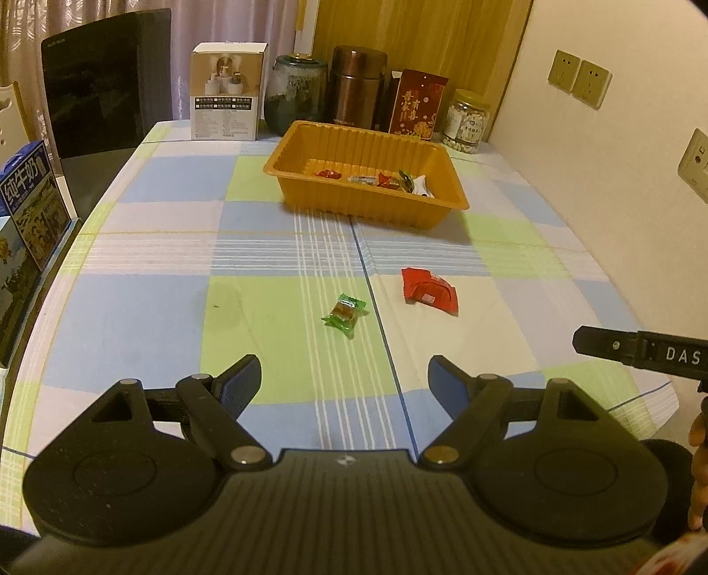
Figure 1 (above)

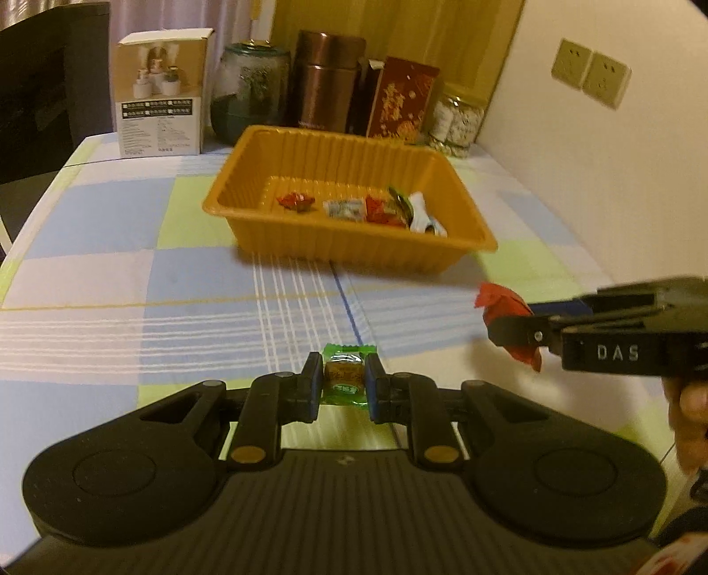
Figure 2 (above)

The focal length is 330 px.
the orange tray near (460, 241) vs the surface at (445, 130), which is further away the surface at (445, 130)
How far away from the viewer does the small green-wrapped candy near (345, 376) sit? 14.0 centimetres
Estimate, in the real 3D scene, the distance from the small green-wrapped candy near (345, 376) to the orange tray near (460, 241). 19.9 centimetres
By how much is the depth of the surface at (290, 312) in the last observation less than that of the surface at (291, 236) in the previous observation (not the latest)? 13.4 centimetres
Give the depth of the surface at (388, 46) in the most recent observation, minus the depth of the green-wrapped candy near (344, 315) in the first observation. 18.5 centimetres
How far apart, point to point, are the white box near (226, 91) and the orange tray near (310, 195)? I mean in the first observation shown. 29.8 centimetres
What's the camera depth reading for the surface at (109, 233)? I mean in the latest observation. 29.3 centimetres
